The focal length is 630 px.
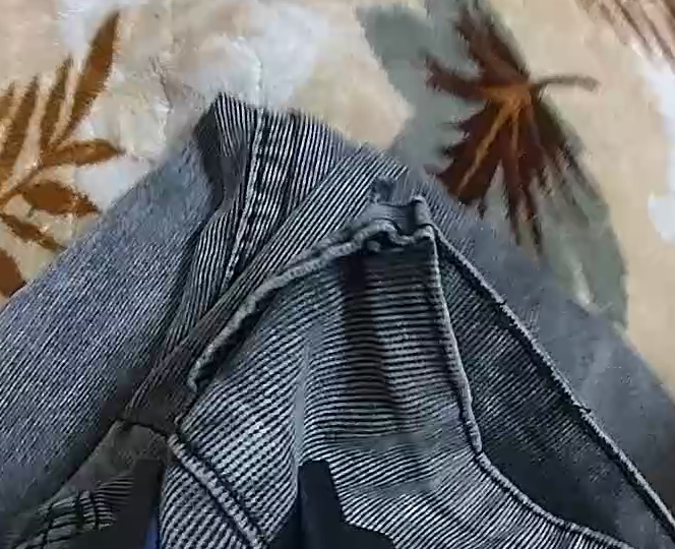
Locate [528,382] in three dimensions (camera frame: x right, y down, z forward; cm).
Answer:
(4.9, 2.7, 15.3)

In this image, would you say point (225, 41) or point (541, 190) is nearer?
point (225, 41)

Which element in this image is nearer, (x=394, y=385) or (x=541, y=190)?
(x=394, y=385)

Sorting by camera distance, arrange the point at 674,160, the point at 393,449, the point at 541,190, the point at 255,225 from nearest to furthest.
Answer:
the point at 393,449 < the point at 255,225 < the point at 541,190 < the point at 674,160

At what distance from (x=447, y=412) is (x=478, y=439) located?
0.011 meters

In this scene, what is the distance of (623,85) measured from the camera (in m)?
0.264

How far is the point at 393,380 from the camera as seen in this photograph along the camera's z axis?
146 millimetres

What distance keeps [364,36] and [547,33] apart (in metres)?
0.093

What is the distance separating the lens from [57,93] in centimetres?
19.0

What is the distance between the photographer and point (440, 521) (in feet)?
0.451

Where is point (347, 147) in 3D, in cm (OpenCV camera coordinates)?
(0.3, -3.6, 17.5)

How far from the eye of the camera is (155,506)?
9.5 centimetres

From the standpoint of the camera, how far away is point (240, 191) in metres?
0.168

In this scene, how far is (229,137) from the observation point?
17.7 centimetres

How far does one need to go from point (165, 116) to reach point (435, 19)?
121mm

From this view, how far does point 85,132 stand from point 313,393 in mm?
114

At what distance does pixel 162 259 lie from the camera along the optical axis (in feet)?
0.538

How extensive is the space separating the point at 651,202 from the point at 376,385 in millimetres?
174

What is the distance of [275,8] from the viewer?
205 millimetres

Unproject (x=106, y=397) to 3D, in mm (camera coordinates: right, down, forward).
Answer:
(-58, 31, 149)

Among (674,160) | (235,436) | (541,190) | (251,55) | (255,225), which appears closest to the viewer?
(235,436)

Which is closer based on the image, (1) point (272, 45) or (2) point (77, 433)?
(2) point (77, 433)

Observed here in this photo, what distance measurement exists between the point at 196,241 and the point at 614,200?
0.561ft
